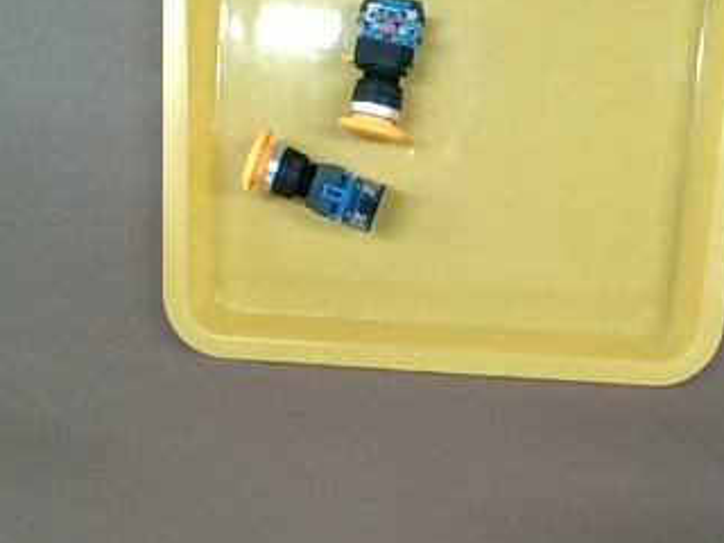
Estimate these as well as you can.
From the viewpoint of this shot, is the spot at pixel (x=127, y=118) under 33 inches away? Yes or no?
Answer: yes
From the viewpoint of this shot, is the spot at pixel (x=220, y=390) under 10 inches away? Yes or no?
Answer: no
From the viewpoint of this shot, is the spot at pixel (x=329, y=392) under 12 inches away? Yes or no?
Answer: no
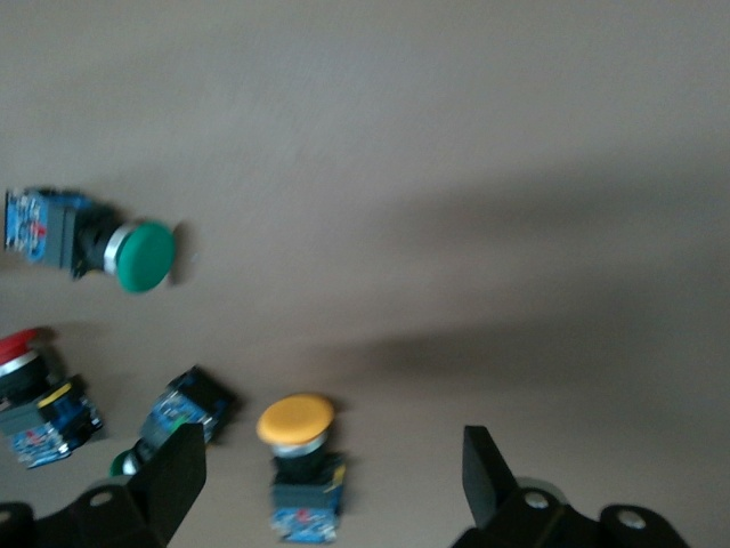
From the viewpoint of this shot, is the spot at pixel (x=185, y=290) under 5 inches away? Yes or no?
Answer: no
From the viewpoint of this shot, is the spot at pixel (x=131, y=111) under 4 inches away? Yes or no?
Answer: no
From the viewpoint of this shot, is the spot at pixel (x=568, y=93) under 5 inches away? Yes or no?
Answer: no
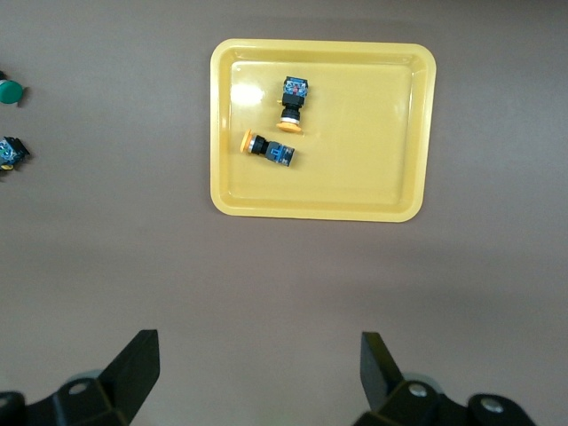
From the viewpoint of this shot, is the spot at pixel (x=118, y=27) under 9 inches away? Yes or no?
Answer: no
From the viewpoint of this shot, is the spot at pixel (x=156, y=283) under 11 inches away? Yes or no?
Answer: no
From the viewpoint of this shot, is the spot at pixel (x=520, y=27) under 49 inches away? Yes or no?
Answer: yes
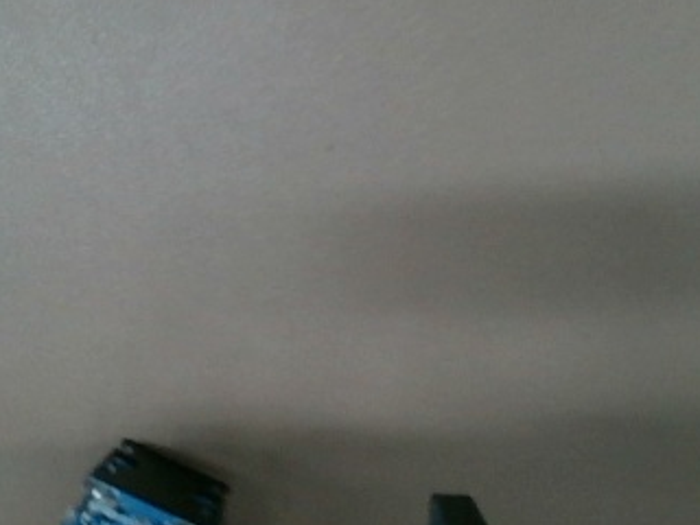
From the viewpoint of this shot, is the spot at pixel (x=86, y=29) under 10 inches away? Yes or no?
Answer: yes
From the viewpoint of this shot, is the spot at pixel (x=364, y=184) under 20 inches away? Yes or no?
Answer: yes
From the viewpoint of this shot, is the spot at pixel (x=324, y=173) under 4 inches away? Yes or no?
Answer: no
